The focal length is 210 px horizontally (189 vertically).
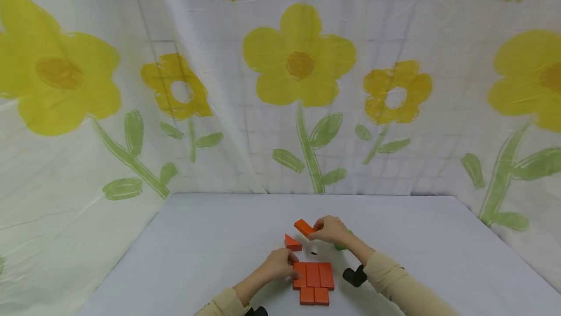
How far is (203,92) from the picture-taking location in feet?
1.789

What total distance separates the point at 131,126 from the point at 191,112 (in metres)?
0.163

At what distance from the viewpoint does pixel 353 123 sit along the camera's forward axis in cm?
60.0

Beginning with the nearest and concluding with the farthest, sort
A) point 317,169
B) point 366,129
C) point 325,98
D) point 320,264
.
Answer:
point 320,264 < point 325,98 < point 366,129 < point 317,169

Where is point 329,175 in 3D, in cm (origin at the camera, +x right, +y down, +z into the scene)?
(15.2, 6.6, 69.7)

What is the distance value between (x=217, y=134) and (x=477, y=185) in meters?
0.791

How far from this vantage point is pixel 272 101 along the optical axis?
0.559 meters

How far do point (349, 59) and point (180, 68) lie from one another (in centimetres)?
41.3

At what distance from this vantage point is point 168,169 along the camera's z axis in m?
0.674

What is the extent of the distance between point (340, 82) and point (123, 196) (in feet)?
2.089

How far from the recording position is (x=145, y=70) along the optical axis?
50.5cm

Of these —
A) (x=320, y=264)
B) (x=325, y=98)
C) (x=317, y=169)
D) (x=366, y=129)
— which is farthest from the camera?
(x=317, y=169)

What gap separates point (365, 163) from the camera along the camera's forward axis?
0.666m

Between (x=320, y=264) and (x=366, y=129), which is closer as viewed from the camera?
(x=320, y=264)

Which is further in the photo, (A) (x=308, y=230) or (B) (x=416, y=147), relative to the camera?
(B) (x=416, y=147)

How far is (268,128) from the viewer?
60.6 centimetres

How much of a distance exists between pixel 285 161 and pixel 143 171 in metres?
0.420

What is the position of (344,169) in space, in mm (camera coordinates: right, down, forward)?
(198, 41, 680)

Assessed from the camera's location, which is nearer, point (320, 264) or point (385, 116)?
point (320, 264)

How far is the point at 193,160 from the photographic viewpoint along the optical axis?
65.9 cm

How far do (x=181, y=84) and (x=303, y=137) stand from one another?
1.183ft

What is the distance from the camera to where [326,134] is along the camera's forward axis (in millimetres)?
602

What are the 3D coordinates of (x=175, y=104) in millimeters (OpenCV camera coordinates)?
(-290, -159, 556)
